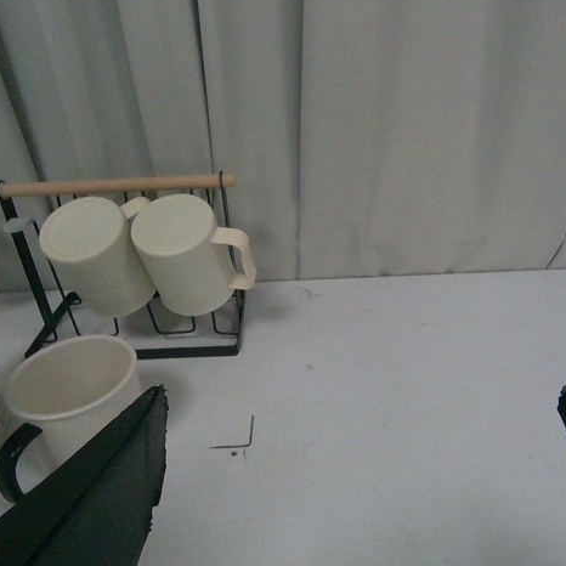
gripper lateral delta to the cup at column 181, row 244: 12 centimetres left
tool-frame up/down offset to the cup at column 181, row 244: 11 centimetres down
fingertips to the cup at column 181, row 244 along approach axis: 30 centimetres
